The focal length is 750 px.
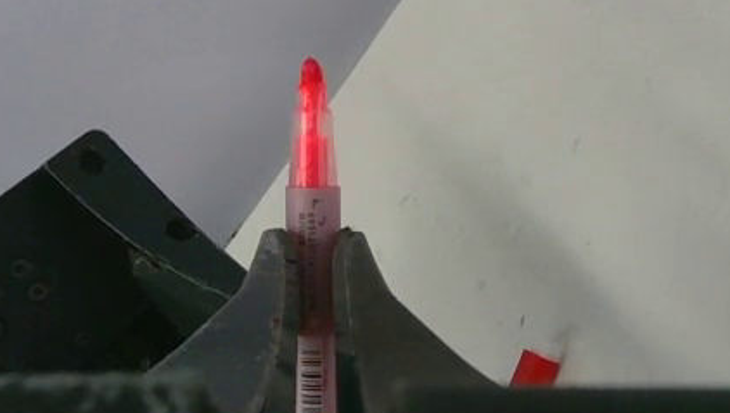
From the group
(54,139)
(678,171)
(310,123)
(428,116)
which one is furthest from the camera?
(54,139)

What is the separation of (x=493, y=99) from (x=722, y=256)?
173 mm

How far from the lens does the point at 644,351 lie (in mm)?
303

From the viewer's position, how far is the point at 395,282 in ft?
1.444

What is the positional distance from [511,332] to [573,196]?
71 mm

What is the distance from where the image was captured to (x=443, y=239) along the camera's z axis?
1.383ft

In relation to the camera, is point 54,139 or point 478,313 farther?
point 54,139

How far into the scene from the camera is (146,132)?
667mm

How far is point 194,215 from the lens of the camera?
73.5cm

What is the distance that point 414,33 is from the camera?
52.7 centimetres

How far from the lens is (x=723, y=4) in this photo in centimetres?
33.1

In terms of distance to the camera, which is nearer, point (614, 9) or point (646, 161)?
point (646, 161)

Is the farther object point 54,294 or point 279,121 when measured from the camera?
point 279,121

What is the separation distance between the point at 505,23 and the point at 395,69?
0.338 feet

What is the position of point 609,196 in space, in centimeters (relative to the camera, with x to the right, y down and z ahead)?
(11.0, -0.5, 34.3)

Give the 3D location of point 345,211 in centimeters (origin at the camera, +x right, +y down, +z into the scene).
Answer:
(-1.4, 0.3, 51.0)

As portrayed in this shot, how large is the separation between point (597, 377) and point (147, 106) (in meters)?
0.471

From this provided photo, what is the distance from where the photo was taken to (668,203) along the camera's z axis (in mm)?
317

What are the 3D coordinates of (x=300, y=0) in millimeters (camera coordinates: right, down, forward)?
(-57, -181, 643)

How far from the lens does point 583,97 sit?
377 millimetres

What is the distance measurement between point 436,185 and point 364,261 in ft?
1.062

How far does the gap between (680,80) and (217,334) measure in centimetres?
29.7

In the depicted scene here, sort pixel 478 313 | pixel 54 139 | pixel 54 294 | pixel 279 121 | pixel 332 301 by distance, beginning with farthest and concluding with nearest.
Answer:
pixel 279 121
pixel 54 139
pixel 478 313
pixel 54 294
pixel 332 301
